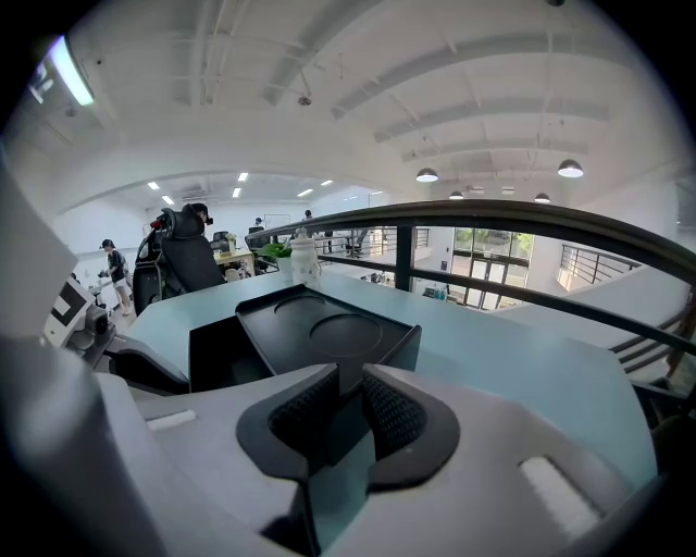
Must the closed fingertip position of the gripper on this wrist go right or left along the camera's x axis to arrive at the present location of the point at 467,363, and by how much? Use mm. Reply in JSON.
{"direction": "right", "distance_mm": 201}

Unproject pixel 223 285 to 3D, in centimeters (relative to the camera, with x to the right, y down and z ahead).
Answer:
(-56.6, 0.5, 66.0)

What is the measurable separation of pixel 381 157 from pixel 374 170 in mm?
515

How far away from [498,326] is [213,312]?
0.75 m

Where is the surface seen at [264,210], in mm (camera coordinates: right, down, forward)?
(-3202, -2910, 5793)

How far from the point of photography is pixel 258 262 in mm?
3375

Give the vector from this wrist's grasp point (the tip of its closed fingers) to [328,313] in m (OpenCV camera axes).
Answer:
(-0.014, -0.018, 0.085)

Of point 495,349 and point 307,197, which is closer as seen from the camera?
point 495,349

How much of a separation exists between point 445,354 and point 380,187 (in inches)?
210.54

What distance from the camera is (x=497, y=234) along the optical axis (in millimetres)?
4769

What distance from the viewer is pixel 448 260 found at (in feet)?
21.37

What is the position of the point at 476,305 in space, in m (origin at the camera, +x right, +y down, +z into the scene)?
(5.443, 0.861, 5.829)

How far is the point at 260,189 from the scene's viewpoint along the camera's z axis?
17.181ft

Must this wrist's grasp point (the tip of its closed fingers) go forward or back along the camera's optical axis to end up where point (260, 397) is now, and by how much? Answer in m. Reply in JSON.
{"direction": "back", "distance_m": 0.041}

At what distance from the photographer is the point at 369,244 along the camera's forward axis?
5.53 m

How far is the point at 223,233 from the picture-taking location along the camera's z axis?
274.1 cm

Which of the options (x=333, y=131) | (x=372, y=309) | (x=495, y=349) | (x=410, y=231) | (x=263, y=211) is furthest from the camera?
(x=263, y=211)

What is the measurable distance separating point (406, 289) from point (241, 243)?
6783 mm

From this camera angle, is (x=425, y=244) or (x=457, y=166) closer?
(x=457, y=166)

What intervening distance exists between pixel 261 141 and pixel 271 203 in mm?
3858

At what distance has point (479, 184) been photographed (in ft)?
14.39

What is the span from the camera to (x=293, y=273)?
0.47 m

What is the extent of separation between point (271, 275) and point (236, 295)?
0.25m

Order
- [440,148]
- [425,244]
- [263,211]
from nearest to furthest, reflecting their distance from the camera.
[440,148] < [263,211] < [425,244]

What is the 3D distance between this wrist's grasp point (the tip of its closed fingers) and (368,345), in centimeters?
4.5

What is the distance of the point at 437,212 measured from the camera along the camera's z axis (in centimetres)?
43.7

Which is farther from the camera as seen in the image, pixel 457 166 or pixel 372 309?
pixel 457 166
